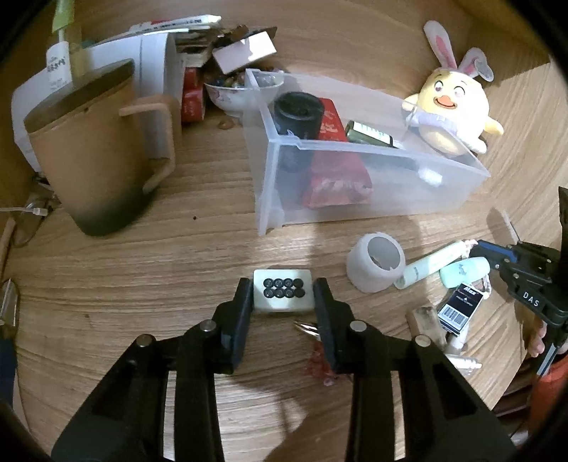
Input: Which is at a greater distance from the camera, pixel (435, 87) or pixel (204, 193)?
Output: pixel (435, 87)
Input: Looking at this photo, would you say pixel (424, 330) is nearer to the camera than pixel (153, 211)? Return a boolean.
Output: true
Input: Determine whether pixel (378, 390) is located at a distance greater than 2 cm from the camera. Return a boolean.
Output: true
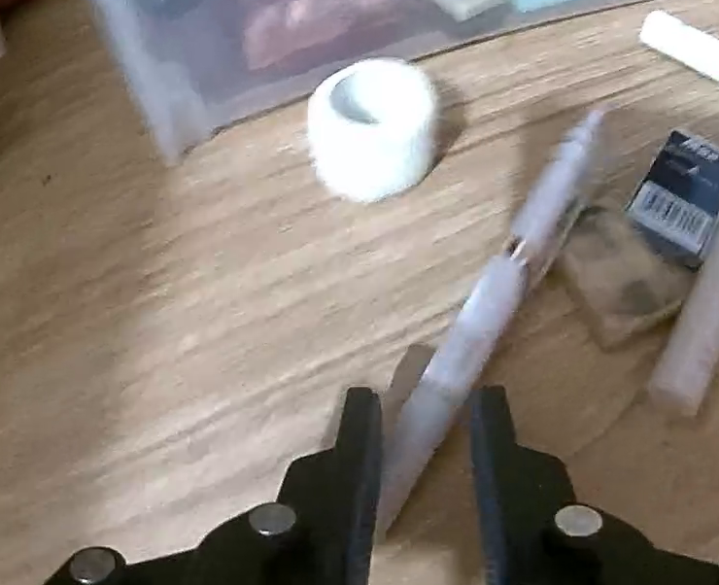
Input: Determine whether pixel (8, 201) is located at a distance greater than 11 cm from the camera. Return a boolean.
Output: true
